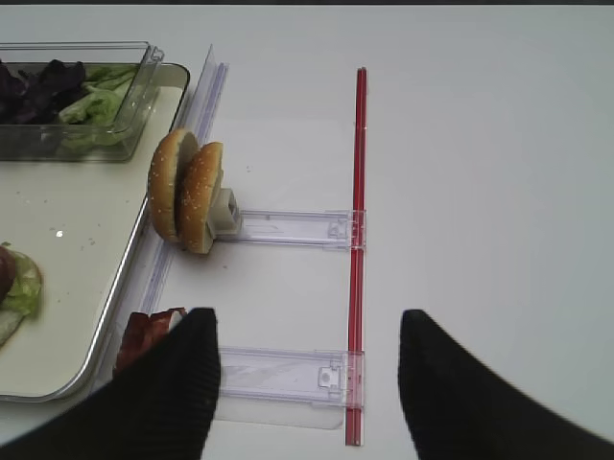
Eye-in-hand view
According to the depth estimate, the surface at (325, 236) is 403 millimetres from the camera.
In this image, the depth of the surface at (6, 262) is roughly 365 millimetres.
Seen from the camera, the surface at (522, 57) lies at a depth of 537 millimetres.
